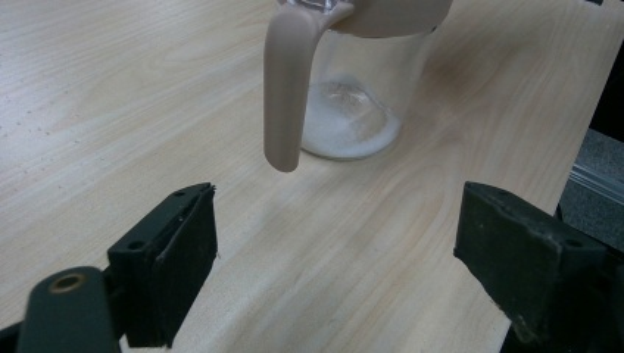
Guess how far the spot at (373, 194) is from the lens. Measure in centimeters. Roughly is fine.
roughly 18 cm
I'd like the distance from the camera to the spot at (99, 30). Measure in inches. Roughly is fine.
roughly 10 in
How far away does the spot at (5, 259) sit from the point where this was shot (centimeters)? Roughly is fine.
roughly 14 cm
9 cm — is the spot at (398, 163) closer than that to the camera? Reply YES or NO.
NO
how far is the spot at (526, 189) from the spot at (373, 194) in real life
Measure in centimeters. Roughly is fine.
roughly 9 cm
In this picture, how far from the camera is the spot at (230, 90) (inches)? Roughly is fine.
roughly 9 in
